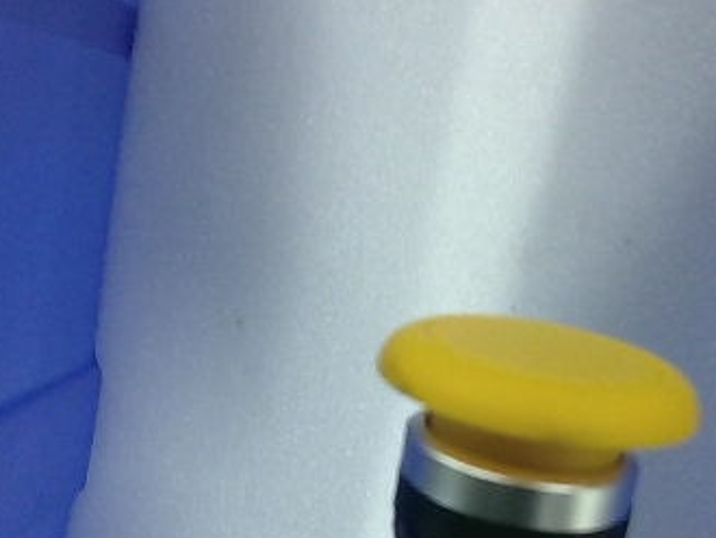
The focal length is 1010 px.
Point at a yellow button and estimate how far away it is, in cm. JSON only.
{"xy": [528, 398], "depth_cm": 12.9}
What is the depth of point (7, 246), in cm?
19.2
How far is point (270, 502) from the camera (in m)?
0.255
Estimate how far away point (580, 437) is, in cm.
12.8
